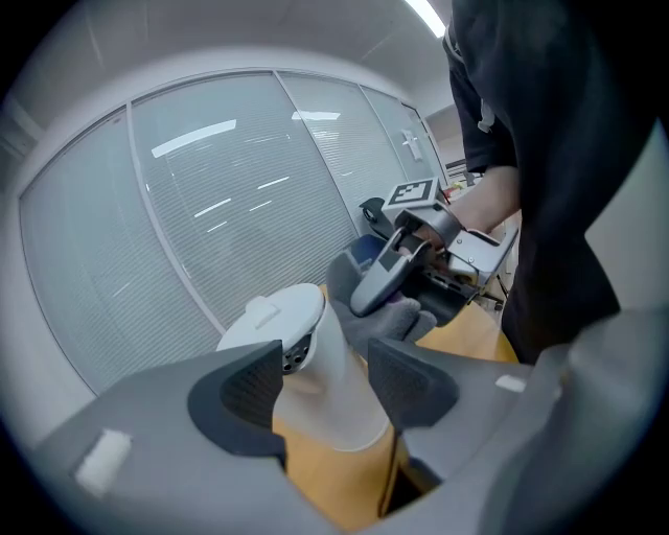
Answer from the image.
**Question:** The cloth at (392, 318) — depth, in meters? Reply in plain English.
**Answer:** Roughly 0.13 meters.

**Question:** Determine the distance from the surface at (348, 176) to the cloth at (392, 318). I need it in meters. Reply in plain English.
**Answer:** It comes to 1.26 meters.

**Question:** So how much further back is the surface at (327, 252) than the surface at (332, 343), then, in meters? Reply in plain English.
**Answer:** 0.92 meters farther.

